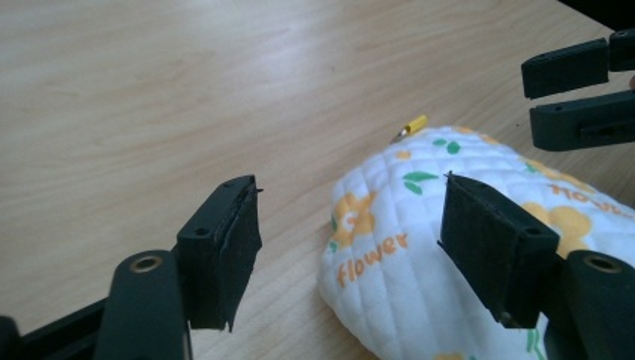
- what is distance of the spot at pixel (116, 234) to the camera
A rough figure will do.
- Approx. 7 inches
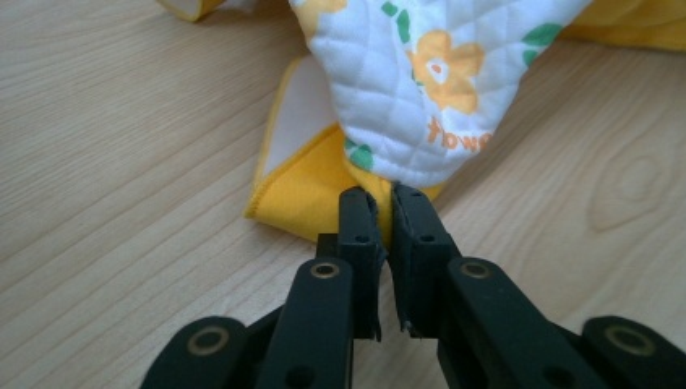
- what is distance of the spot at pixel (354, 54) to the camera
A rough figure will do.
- Approx. 3 inches
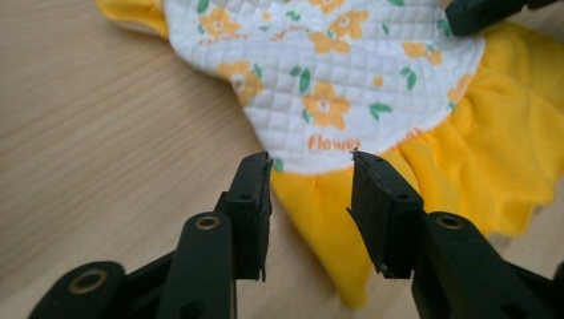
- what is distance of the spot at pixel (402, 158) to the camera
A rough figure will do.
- Approx. 6 inches
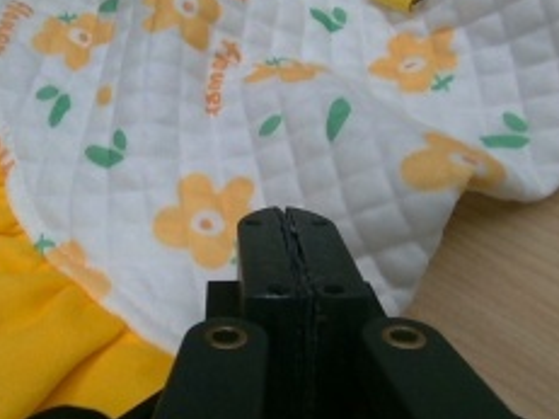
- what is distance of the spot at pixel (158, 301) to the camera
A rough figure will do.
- Approx. 4 inches
